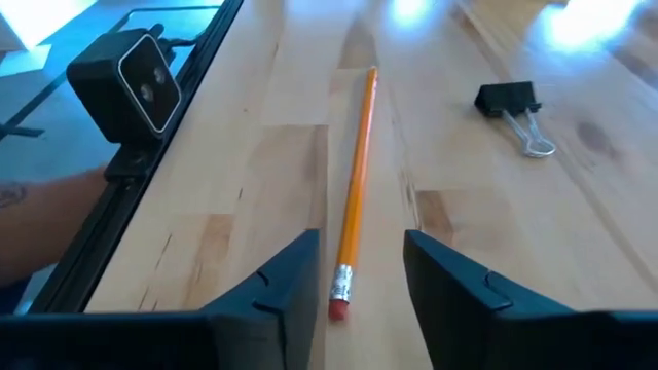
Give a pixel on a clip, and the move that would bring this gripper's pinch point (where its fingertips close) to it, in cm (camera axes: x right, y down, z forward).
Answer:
(515, 111), offset (9.9, -6.4, 9.4)

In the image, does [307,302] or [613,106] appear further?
[613,106]

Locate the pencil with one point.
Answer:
[356,180]

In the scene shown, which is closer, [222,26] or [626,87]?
[626,87]

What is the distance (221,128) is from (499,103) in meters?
0.171

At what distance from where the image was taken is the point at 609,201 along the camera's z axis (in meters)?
0.156

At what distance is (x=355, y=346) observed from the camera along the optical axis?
0.381 feet

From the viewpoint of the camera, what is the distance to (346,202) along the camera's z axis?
16.0 cm

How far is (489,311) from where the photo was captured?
0.059 m

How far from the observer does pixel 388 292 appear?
0.130 metres

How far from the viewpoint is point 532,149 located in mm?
184

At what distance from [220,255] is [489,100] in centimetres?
17.5

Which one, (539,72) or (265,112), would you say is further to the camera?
(539,72)

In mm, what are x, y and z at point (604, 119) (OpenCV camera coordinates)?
(163, -40, 201)

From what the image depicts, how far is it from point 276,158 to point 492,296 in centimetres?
14.3

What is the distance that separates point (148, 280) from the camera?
13.7 cm

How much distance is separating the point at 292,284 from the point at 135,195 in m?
0.140

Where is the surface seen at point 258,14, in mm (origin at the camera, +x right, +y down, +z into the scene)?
(-79, -174, 339)

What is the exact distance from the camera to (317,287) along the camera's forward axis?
9.4 centimetres
